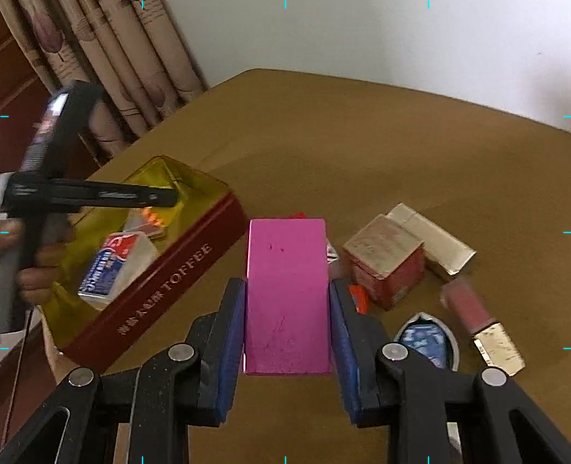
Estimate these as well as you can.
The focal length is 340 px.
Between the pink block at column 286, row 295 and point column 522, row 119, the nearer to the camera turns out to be the pink block at column 286, row 295.
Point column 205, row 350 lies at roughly 8 cm from the camera.
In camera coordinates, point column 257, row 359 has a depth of 11 cm.
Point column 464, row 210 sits 27 cm from the camera.
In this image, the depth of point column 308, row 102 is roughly 49 cm.
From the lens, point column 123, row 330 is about 27 cm away.
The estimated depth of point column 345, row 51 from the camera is 48 cm.
